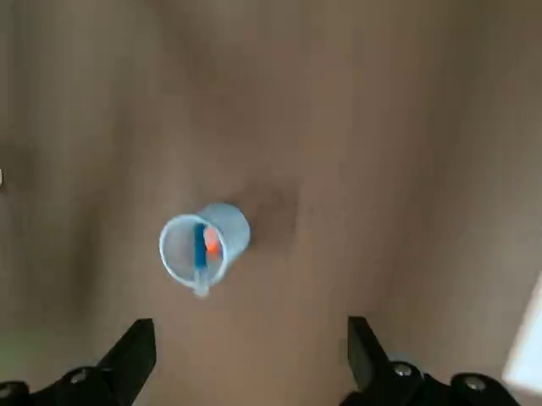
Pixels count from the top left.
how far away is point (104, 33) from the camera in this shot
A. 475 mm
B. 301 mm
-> A
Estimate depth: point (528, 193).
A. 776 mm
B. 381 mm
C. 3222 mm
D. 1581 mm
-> B
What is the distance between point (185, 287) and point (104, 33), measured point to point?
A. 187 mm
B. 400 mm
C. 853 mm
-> B
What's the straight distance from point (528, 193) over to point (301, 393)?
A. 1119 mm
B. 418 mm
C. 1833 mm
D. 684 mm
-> B
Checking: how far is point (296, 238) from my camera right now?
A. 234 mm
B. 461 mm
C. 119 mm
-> B
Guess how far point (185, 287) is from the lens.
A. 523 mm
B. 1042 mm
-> A
